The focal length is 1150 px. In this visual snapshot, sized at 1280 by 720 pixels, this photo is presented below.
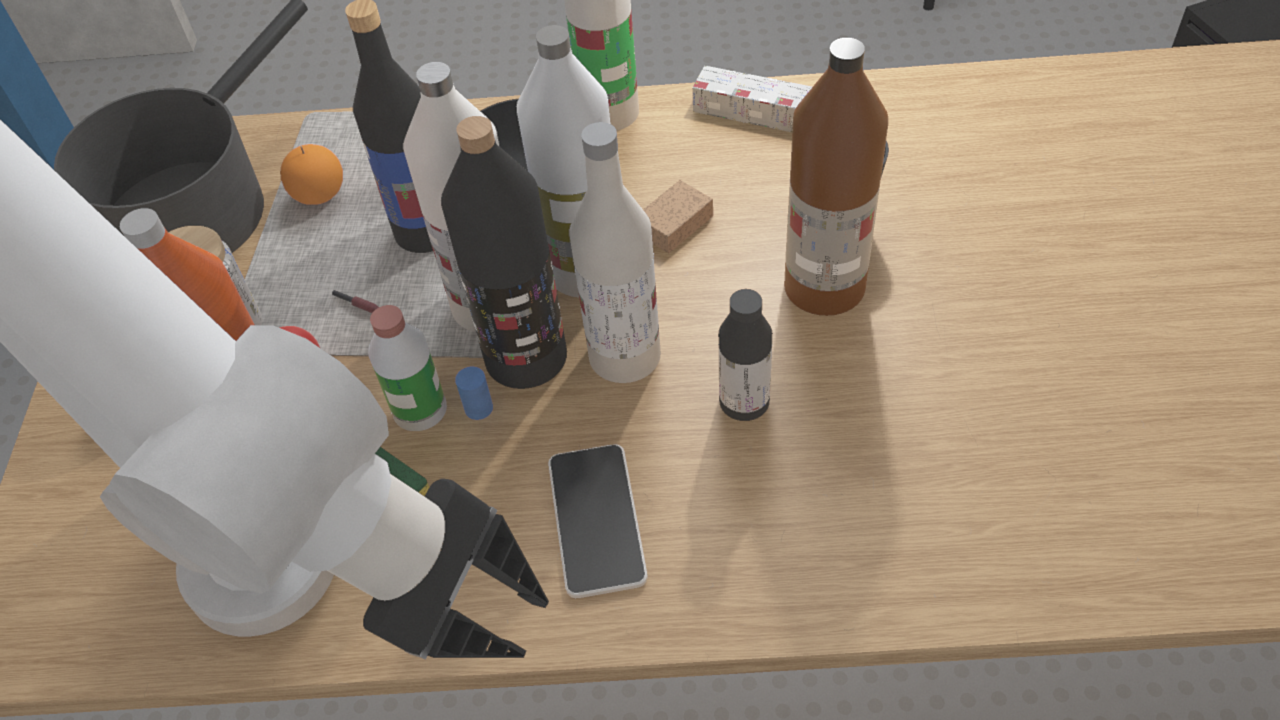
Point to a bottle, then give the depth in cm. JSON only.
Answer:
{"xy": [614, 267], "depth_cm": 105.0}

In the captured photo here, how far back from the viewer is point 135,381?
64.0 cm

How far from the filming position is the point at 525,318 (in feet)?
3.624

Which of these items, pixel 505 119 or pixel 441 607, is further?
pixel 505 119

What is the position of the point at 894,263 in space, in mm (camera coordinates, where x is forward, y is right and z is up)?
(1265, 280, 106)

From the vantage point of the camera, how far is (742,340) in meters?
1.057

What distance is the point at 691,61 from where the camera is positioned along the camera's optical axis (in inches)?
117.08

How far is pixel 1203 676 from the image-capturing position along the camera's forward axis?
74.72 inches

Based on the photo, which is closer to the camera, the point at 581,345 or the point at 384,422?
the point at 384,422

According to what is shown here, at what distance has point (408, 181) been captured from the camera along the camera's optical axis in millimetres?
1231

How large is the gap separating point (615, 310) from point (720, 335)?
0.340 feet

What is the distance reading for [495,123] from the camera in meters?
1.398

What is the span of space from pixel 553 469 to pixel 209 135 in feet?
2.114

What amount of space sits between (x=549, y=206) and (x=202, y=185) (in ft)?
1.311

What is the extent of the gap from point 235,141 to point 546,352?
1.495ft

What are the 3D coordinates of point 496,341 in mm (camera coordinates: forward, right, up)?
(1131, -141, 18)

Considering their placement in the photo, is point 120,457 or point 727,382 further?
point 727,382

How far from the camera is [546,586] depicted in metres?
1.049
